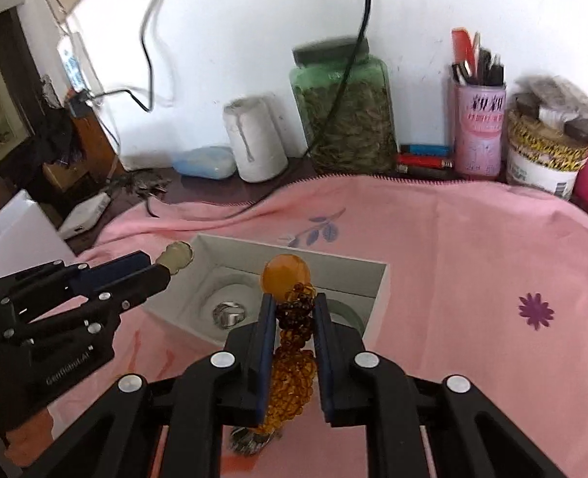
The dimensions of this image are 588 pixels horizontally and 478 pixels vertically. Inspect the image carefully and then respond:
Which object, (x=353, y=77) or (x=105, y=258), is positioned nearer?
(x=353, y=77)

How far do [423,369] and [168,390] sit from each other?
17.1 cm

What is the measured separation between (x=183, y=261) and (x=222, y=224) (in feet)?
0.520

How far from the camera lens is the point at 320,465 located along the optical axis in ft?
0.490

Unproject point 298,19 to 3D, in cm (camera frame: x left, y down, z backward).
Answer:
(-0.6, -27.2, -29.8)

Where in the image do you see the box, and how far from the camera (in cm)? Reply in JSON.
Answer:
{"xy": [380, 296], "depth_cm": 18.6}

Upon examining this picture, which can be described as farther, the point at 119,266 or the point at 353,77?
the point at 353,77

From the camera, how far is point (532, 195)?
0.232 metres

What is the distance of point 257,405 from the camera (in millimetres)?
66

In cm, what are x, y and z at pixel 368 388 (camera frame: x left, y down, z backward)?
(-2.0, 4.0, -7.1)

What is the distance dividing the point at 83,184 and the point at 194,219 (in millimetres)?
2462

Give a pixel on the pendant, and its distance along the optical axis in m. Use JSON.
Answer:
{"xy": [176, 254], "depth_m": 0.191}

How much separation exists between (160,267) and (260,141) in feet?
0.871

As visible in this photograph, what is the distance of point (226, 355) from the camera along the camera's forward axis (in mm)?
79

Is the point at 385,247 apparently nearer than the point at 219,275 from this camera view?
Yes

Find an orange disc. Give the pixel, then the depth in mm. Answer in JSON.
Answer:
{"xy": [286, 276], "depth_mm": 129}

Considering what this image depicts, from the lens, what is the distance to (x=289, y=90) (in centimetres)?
37.9

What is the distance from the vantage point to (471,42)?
0.771ft

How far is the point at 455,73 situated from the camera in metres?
0.249

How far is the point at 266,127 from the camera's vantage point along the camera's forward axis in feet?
1.266
